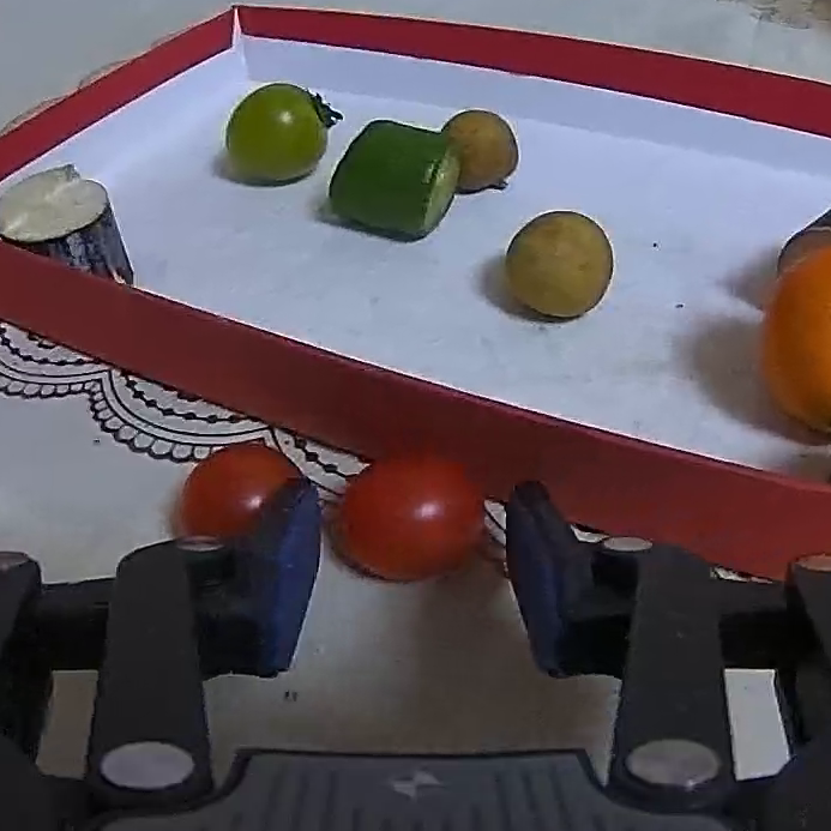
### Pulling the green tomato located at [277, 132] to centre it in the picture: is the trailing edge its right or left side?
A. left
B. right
A

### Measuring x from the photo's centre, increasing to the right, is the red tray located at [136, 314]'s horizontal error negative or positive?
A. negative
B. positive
A

